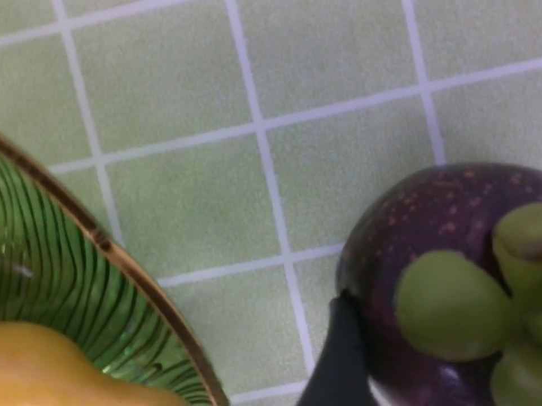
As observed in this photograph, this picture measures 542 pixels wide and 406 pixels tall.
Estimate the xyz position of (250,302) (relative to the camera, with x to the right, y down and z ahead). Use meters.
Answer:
(-0.006, 0.029, 0.148)

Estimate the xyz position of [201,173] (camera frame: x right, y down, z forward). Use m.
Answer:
(-0.020, -0.008, 0.147)

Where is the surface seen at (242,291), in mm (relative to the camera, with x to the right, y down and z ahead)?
(-8, 26, 148)

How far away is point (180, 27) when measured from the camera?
144mm

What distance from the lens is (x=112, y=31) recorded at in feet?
0.48

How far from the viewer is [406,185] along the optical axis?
114 mm

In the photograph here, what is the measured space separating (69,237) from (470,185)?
10.1cm

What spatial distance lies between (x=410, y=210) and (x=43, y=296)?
10.5cm

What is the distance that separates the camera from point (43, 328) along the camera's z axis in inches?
5.42

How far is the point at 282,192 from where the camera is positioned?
0.478 ft

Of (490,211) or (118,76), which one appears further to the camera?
(118,76)

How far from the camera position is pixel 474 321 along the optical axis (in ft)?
0.28

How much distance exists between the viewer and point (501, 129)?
0.14 m

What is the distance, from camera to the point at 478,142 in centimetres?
14.1

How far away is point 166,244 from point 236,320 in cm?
3.0

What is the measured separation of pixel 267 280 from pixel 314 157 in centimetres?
3.8

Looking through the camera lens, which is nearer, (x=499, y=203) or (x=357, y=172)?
(x=499, y=203)

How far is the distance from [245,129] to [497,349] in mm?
87

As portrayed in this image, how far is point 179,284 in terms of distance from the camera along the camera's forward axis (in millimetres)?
150

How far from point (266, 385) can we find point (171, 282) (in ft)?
0.14

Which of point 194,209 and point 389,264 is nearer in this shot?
point 389,264
